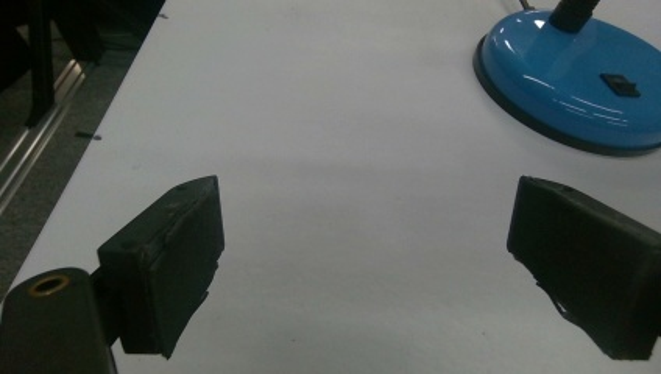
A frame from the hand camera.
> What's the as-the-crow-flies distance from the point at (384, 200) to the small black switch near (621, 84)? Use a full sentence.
The direct distance between the point at (384, 200) and the small black switch near (621, 84) works out to 7.0 inches.
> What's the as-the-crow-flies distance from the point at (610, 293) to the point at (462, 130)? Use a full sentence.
The direct distance between the point at (610, 293) and the point at (462, 130) works out to 6.1 inches.
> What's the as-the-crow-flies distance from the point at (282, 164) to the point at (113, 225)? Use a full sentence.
The direct distance between the point at (282, 164) and the point at (113, 225) works out to 3.3 inches.
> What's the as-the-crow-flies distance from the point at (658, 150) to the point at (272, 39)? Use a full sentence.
The direct distance between the point at (658, 150) and the point at (272, 39) works out to 10.7 inches.
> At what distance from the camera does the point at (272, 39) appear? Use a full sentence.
The point at (272, 39) lies at roughly 9.8 inches from the camera.
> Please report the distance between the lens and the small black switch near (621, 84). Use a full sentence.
The small black switch near (621, 84) appears at a camera distance of 8.4 inches.
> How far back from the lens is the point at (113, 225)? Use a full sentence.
Seen from the camera, the point at (113, 225) lies at a depth of 5.9 inches.
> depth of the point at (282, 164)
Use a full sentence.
Seen from the camera, the point at (282, 164) lies at a depth of 7.1 inches.
